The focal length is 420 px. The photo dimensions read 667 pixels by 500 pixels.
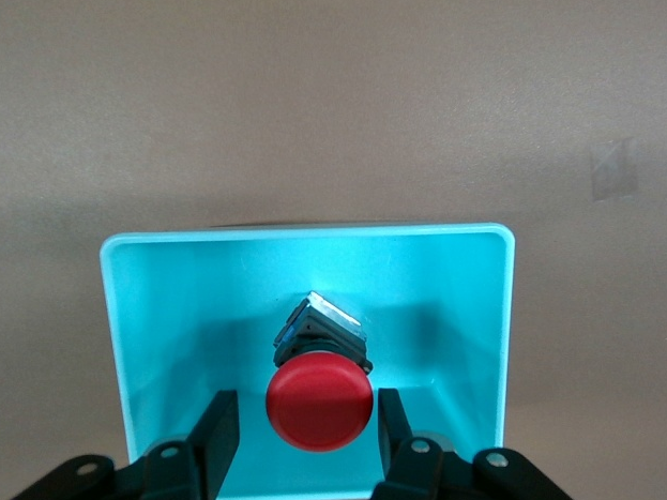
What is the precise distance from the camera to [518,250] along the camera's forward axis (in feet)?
0.714

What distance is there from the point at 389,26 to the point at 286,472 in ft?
0.680

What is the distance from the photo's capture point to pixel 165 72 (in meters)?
0.196

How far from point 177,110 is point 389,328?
0.502 ft

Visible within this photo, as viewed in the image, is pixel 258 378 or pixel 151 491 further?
pixel 258 378

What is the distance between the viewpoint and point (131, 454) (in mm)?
153

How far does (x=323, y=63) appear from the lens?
198 mm

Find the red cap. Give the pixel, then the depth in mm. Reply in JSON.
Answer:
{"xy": [318, 399], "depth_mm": 145}

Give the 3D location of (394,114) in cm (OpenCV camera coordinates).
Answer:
(3.0, -6.6, 20.3)

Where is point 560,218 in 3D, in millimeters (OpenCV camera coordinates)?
(119, -16, 215)

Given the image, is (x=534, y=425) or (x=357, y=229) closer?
(x=357, y=229)

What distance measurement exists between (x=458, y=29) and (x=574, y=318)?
163 millimetres

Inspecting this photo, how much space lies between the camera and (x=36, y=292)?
0.214m

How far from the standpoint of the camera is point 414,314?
0.724ft

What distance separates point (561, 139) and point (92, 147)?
0.763ft

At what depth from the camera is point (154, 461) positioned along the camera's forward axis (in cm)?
10.9

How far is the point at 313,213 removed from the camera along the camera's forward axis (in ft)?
0.690

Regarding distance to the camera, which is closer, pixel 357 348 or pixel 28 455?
pixel 357 348
